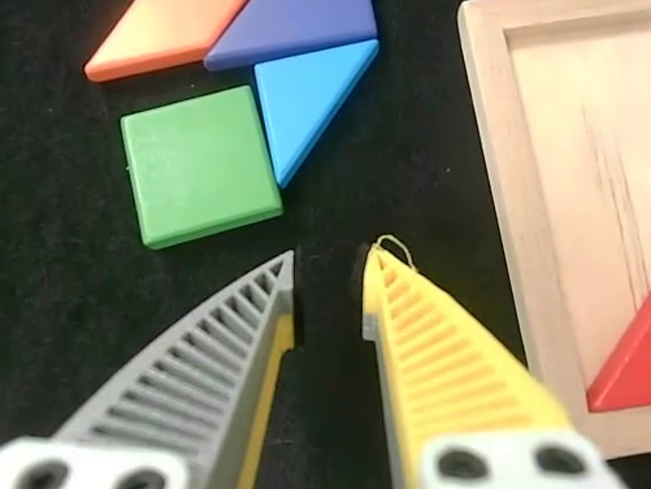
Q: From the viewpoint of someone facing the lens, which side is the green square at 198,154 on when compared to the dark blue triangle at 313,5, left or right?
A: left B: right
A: B
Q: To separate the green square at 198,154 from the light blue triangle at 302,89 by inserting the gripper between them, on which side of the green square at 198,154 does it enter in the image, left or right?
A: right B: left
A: A
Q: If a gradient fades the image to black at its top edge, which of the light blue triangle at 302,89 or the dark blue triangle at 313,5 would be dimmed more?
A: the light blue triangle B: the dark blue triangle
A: B
